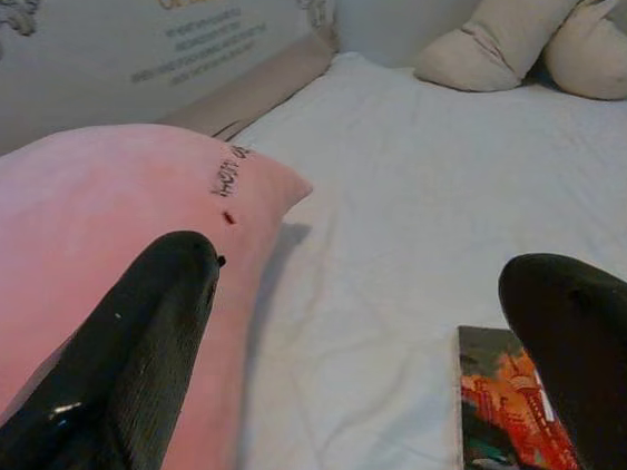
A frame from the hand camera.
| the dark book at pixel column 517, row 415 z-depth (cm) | 31.5 |
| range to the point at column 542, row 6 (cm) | 93.9 |
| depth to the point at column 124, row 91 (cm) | 58.6 |
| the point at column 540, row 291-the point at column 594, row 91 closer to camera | point at column 540, row 291 |
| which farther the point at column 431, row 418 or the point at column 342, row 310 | point at column 342, row 310 |
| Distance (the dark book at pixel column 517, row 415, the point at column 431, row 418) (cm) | 5.9 |
